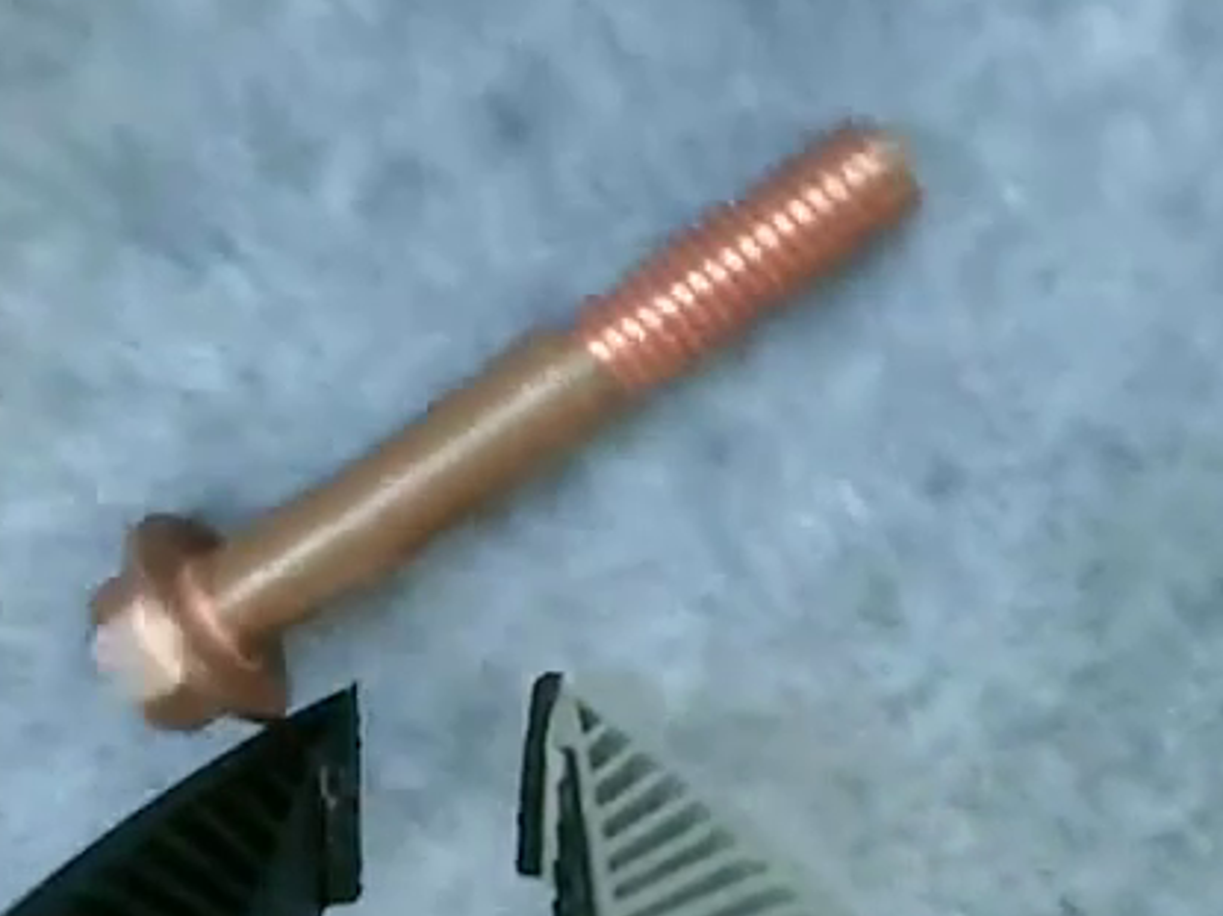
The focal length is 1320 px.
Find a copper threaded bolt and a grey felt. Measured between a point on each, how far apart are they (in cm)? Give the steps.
Copper threaded bolt: at (195, 617), depth ≈ 11.0 cm
Grey felt: at (19, 189), depth ≈ 10.0 cm
Difference in the image plane ≈ 3.5 cm
Depth difference = 11.0 − 10.0 = 1.0 cm
Total distance = √(difference in the image plane² + depth difference²) = √(3.5² + 1.0²) = 3.6 cm
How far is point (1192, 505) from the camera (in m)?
0.119
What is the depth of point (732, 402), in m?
0.112
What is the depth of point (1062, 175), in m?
0.103
